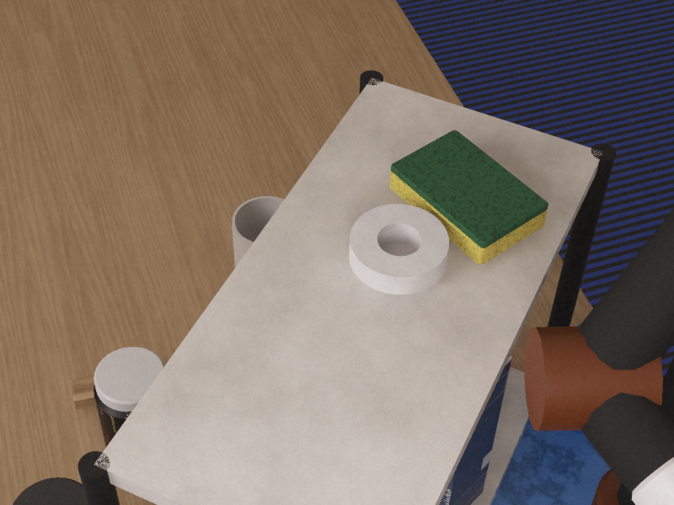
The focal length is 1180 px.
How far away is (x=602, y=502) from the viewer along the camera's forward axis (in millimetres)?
1052

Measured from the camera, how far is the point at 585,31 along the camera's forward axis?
274.5cm

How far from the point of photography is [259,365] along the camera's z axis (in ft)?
2.587

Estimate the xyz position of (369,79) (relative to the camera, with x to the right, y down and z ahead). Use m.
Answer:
(0.027, -0.146, 0.990)

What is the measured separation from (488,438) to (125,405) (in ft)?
1.011

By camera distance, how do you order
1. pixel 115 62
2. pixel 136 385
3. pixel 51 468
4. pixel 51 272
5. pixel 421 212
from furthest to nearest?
pixel 115 62 > pixel 51 272 > pixel 51 468 > pixel 136 385 > pixel 421 212

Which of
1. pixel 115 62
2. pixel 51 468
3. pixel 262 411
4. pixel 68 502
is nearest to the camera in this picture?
pixel 262 411

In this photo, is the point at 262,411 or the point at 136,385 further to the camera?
the point at 136,385

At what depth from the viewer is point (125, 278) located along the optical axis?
126.4cm

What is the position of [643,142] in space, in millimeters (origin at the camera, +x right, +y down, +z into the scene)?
(649, -233, 2493)

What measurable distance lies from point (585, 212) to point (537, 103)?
163.8 centimetres

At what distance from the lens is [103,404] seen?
101.2 centimetres

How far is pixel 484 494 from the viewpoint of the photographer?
107.8cm

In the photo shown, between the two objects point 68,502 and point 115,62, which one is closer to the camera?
point 68,502

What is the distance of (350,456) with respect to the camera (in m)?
0.742

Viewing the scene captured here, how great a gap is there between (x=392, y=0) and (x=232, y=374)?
93.8 centimetres

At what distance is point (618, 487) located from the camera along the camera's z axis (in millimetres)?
1063

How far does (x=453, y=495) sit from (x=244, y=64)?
2.318 ft

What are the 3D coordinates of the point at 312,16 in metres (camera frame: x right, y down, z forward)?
(-0.033, -0.317, 1.579)

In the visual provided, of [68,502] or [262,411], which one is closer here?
[262,411]

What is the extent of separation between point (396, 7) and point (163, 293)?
0.574 meters

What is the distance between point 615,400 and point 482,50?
207.0 centimetres

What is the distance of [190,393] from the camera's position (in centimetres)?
77.2
